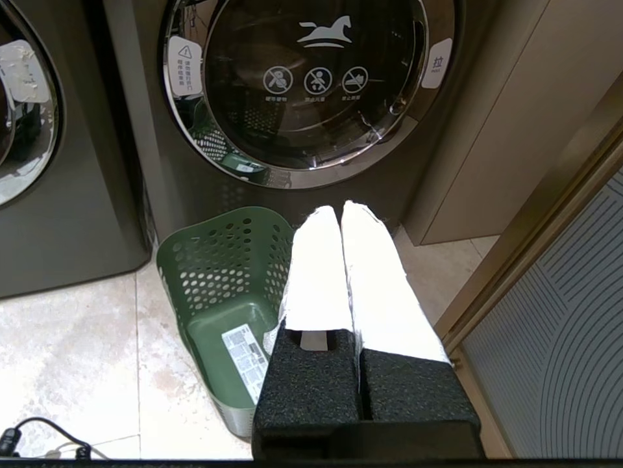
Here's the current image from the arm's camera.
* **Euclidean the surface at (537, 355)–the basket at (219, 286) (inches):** 26.6
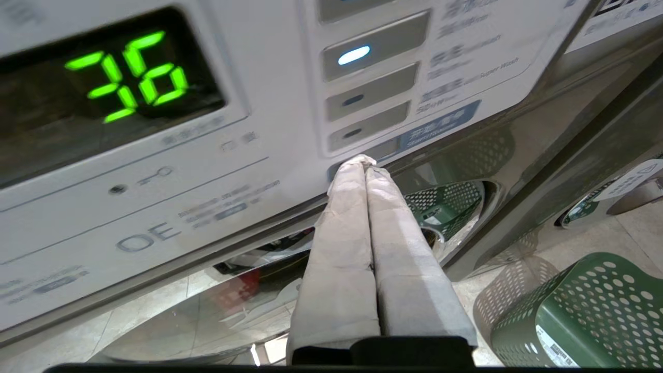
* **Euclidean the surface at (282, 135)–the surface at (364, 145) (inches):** 1.7
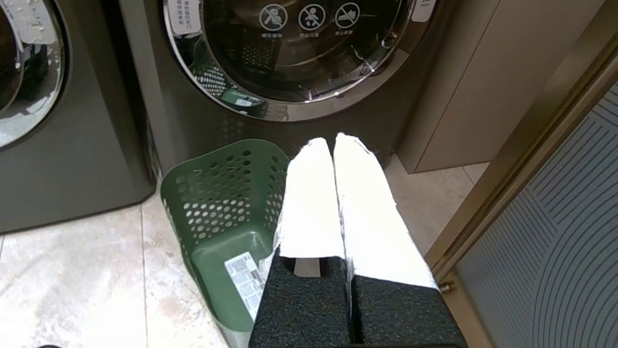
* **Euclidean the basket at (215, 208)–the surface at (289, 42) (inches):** 16.8
